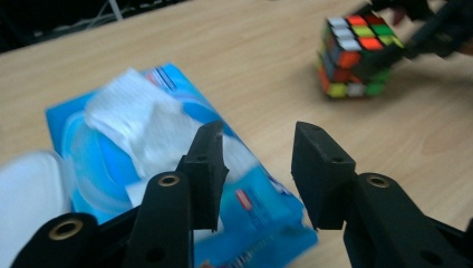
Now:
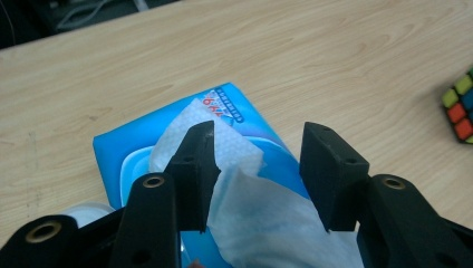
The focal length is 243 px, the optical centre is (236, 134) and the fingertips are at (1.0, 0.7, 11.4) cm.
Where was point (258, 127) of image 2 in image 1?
[188, 92]
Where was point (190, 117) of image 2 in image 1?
[126, 83]
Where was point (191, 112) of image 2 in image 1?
[127, 79]
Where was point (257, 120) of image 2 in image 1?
[188, 87]
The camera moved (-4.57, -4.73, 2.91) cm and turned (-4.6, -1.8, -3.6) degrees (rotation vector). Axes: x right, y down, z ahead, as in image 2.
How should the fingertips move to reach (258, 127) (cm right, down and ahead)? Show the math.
In image 1: (188, 92)
Lens distortion: small
With the camera's turn undone = (188, 92) rotated by (4.6, 1.8, 3.6) degrees = (198, 69)
Parallax in x = 198 - 258 = -60 px
Pixels from centre = 198 - 236 = -38 px
Depth = (focal length · move right - pixels from centre · move ahead) / parallax = (243 · (-4.57) - (-38) · 2.91) / (-60) = (-1110.51 - (-110.58)) / (-60) = -999.93 / (-60) = 16.7 cm
Right of the camera = (x - centre x) · depth / focal length = (258 - 236) · 16.7 / 243 = 1.5 cm
Down from the camera = (y - centre y) · depth / focal length = (127 - 134) · 16.7 / 243 = -0.5 cm
From the fingertips = (right, down, depth) - fingertips = (1.5, -0.5, 16.7) - (1.0, 0.7, 11.4) = (0.5, -1.2, 5.3) cm
Would the fingertips close on that exact spot? no
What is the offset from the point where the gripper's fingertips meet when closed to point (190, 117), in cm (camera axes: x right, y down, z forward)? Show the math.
In image 1: (126, 83)
Lens distortion: small
With the camera's turn undone = (126, 83) rotated by (4.6, 1.8, 3.6) degrees = (137, 56)
Parallax in y = 56 - 117 = -61 px
Pixels from centre = 56 - 134 = -78 px
Depth = (focal length · move down - pixels from centre · move ahead) / parallax = (243 · (-4.73) - (-78) · 2.91) / (-61) = (-1149.39 - (-226.98)) / (-61) = -922.41 / (-61) = 15.1 cm
Right of the camera = (x - centre x) · depth / focal length = (190 - 236) · 15.1 / 243 = -2.9 cm
Down from the camera = (y - centre y) · depth / focal length = (117 - 134) · 15.1 / 243 = -1.1 cm
From the fingertips = (right, down, depth) - fingertips = (-2.9, -1.1, 15.1) - (1.0, 0.7, 11.4) = (-3.9, -1.8, 3.7) cm
Would the fingertips close on that exact spot? no
